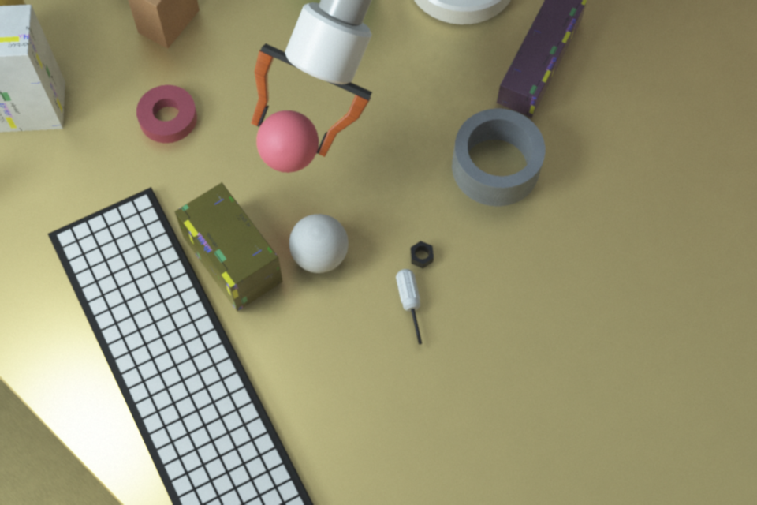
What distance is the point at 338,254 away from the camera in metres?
1.270

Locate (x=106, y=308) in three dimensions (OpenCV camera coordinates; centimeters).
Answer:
(-30.3, 6.3, 127.2)

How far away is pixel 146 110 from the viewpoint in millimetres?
1375

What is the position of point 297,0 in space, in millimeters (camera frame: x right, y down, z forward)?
(-104, -324, 1467)

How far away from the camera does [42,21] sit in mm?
1449

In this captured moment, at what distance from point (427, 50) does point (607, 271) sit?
1.192 ft

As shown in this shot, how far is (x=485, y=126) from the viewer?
1.352 m

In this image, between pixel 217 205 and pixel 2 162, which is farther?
pixel 2 162

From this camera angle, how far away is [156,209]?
132.7cm

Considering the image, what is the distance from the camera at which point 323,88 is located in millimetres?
1413

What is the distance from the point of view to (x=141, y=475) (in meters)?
1.213

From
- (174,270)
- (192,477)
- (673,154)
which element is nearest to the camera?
(192,477)

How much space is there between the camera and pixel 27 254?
4.320 ft

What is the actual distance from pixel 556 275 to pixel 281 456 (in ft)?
1.232

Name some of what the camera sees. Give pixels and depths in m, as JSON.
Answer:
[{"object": "box", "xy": [540, 55], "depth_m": 1.387}, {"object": "nut", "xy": [421, 248], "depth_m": 1.318}]

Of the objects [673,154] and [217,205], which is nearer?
[217,205]

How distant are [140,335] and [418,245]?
0.329 metres

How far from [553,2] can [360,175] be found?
0.328m
